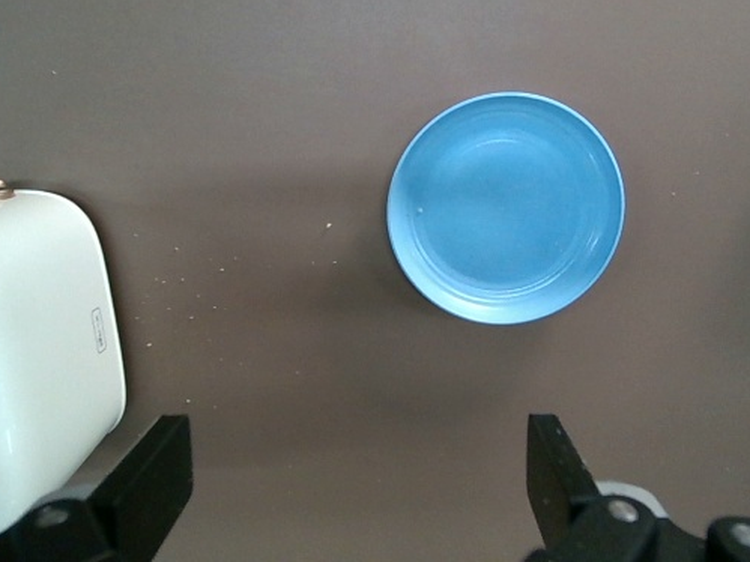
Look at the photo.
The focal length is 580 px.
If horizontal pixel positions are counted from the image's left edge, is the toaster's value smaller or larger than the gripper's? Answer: smaller
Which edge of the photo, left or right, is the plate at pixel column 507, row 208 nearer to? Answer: right
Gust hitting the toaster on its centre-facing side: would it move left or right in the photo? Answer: left
